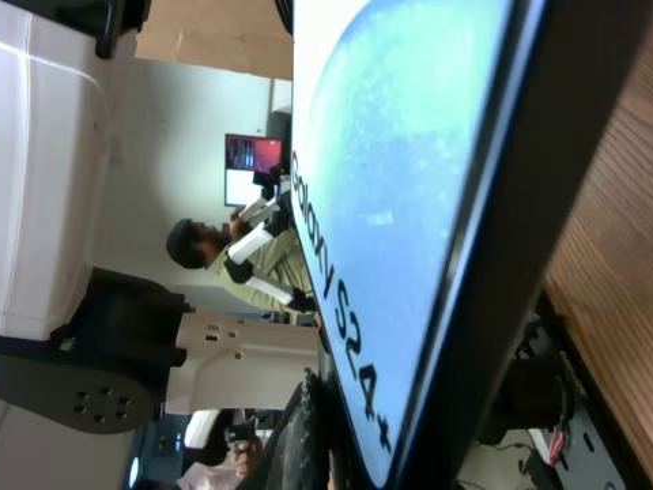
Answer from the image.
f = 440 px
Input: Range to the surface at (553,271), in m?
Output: It's about 0.448 metres away.
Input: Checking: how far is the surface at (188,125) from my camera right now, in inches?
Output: 144.6 inches.
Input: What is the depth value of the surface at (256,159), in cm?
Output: Looks like 357.0 centimetres.
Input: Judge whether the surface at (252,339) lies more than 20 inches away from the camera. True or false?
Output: False
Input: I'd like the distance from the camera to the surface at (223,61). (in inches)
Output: The camera is 30.1 inches from the surface at (223,61).
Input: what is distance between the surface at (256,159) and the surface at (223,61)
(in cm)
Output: 285.5 centimetres or so.
